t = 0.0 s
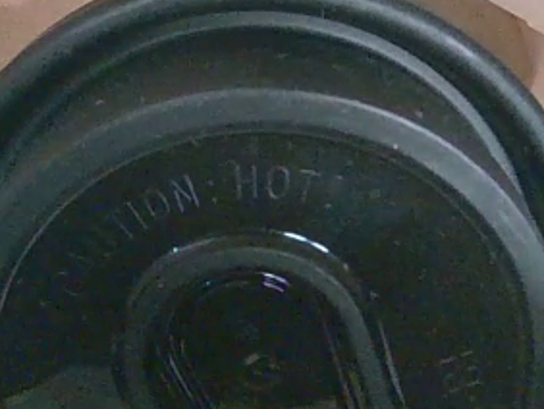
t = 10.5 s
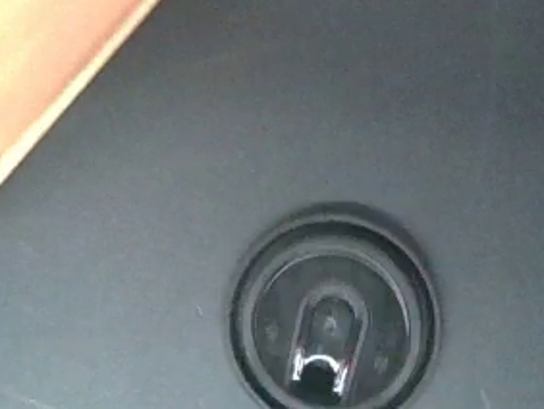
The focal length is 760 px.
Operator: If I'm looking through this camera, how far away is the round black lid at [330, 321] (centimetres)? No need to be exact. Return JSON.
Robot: {"answer_cm": 32}
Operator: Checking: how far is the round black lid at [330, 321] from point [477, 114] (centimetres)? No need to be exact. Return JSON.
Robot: {"answer_cm": 11}
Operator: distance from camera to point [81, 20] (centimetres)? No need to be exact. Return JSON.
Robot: {"answer_cm": 28}
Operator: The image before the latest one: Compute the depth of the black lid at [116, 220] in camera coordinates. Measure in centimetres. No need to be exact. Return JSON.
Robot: {"answer_cm": 8}
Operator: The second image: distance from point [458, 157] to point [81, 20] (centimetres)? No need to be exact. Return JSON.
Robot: {"answer_cm": 17}
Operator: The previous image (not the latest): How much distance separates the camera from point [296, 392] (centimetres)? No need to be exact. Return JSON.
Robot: {"answer_cm": 9}
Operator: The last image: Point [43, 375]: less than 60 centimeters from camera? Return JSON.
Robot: {"answer": true}
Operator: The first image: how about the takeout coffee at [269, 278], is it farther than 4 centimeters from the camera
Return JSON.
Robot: {"answer": true}
